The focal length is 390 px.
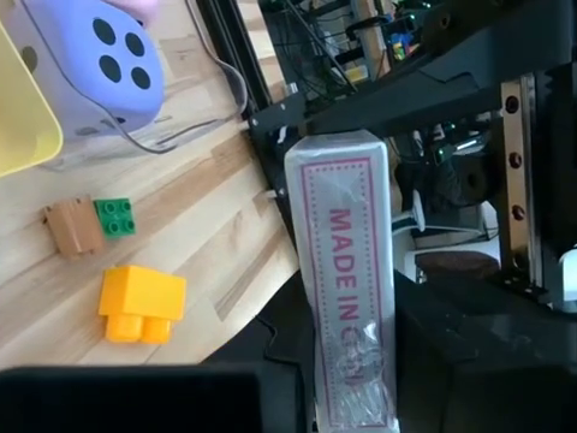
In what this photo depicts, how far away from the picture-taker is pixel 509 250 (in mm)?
150

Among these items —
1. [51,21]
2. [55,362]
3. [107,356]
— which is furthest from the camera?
[107,356]

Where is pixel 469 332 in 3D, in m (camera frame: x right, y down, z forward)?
(0.032, 0.020, 0.066)

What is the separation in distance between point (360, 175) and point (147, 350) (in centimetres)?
33.9

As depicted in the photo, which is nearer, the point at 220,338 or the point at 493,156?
the point at 493,156

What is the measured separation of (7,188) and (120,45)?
0.127 meters

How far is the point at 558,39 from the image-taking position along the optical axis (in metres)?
0.104

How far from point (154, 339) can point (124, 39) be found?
0.239 meters

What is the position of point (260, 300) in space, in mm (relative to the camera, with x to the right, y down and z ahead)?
(-37, 111, 522)

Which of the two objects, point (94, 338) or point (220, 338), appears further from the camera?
point (220, 338)

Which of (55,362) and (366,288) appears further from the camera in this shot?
(55,362)

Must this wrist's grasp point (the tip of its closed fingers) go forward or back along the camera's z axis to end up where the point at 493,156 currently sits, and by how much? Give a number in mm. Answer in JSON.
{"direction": "forward", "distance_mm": 39}

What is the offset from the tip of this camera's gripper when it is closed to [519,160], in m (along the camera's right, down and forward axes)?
(0.068, -0.041, 0.029)

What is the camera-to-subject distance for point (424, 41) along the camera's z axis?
137 millimetres

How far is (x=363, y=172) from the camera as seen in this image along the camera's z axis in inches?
2.92

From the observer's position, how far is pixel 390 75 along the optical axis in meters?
0.117

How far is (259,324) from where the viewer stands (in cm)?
7.2

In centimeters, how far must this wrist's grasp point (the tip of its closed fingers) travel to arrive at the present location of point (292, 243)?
52.5

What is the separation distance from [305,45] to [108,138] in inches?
100.48

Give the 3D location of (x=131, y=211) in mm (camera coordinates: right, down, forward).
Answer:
(-144, -5, 369)

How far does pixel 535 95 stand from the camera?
128 mm

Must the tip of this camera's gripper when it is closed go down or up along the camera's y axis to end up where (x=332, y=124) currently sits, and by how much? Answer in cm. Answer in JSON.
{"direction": "up", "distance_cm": 4.7}

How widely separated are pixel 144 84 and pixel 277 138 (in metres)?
0.292

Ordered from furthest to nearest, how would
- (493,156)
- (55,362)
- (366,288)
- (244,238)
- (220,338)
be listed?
1. (244,238)
2. (220,338)
3. (55,362)
4. (493,156)
5. (366,288)

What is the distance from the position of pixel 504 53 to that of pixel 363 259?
79 millimetres

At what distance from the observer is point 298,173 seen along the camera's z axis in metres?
0.076

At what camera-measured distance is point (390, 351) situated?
0.080 metres
